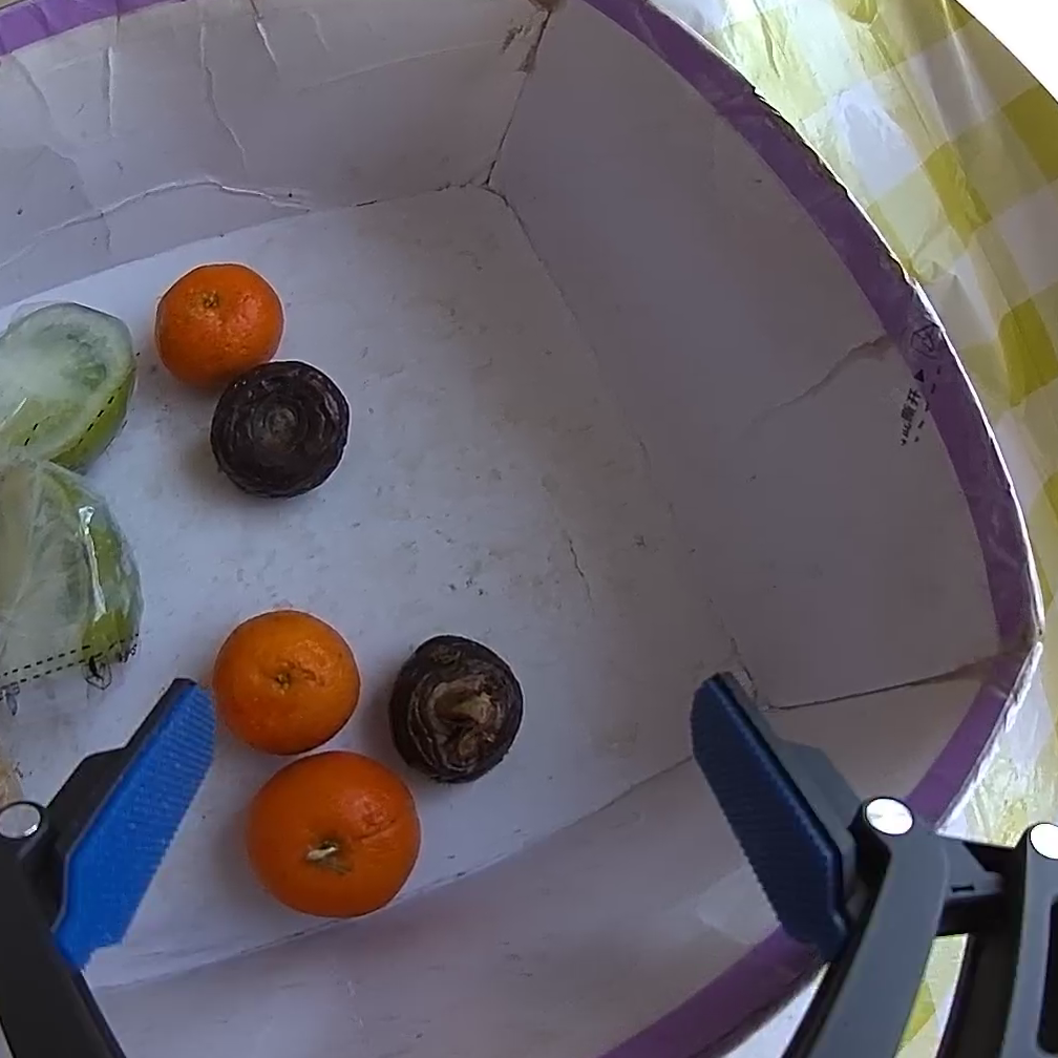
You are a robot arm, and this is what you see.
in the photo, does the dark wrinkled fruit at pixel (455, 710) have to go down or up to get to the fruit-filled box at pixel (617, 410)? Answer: up
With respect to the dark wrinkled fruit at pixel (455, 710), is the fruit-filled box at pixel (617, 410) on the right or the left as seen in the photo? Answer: right
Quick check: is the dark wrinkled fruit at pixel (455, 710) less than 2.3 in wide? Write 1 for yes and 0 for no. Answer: 1
